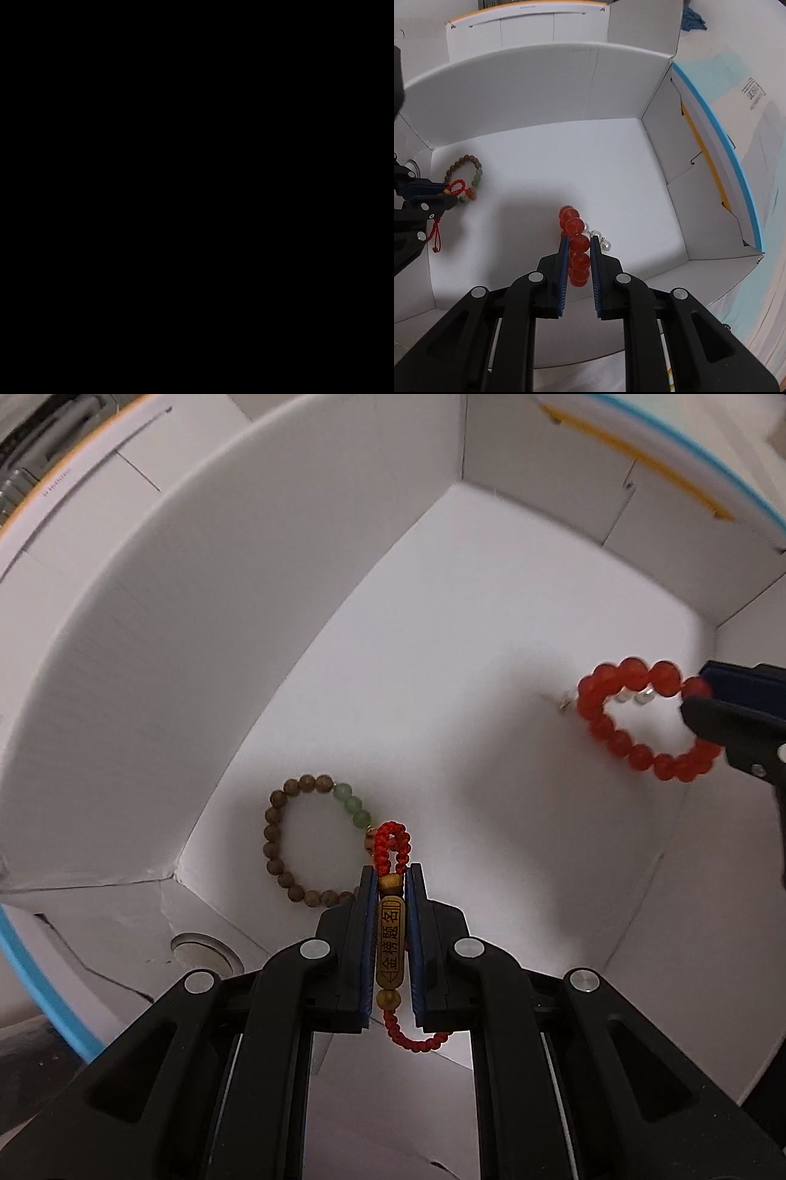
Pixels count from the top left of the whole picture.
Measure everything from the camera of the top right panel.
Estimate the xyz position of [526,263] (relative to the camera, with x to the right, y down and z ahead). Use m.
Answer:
(-0.067, 0.071, 0.181)

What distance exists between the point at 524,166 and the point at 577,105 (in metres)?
0.103

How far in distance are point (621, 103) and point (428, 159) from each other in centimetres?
28.6

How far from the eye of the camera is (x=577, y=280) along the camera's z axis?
113mm

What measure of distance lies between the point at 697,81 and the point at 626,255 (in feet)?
1.580

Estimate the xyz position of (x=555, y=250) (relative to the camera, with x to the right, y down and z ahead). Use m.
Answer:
(-0.036, 0.059, 0.190)

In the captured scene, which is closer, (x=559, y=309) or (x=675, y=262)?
(x=559, y=309)

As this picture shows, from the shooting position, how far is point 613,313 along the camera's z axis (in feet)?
0.198

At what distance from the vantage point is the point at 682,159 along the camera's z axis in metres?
0.198

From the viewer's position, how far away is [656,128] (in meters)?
0.236

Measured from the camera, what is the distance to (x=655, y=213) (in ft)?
0.735

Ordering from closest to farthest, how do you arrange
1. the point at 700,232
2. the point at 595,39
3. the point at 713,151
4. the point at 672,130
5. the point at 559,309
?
the point at 559,309 < the point at 713,151 < the point at 700,232 < the point at 672,130 < the point at 595,39

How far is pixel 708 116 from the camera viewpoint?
5.70 inches

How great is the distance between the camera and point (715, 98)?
0.366 meters

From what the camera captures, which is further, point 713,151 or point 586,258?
point 713,151

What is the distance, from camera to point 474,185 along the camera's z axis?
18.9 cm

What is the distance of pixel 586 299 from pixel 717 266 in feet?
0.457
